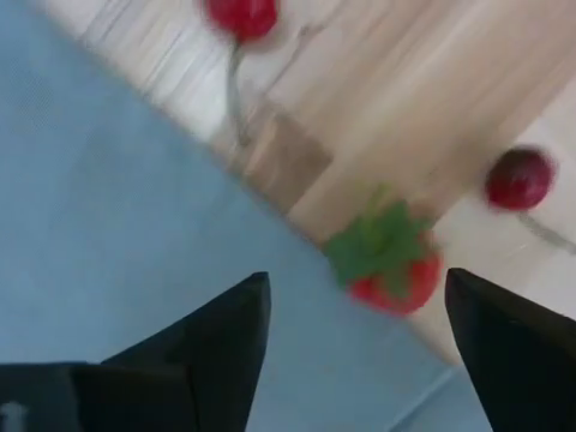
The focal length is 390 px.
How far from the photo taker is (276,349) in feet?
0.489

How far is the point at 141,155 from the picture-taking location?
0.136 meters

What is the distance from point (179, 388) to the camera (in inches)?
2.18

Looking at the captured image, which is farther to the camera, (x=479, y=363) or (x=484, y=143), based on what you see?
(x=484, y=143)

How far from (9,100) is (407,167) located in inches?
5.33

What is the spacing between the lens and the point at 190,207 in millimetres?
139

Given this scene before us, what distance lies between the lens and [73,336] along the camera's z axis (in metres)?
0.149

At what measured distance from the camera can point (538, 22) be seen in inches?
4.98

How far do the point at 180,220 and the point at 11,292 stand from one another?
0.067 meters

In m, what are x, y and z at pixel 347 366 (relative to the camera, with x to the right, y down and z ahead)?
(0.023, 0.059, 0.150)

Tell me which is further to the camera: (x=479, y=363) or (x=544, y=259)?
(x=544, y=259)

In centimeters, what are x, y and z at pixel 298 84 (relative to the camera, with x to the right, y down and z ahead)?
(0.4, -4.5, 13.3)

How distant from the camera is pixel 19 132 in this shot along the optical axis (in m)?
0.136

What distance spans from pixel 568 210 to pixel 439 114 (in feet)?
0.208

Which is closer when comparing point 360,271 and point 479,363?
point 479,363

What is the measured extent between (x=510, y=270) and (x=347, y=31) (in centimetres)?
10.8

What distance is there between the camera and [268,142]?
5.39 inches

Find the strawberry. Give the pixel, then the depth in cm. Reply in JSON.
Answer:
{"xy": [387, 267], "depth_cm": 13.1}
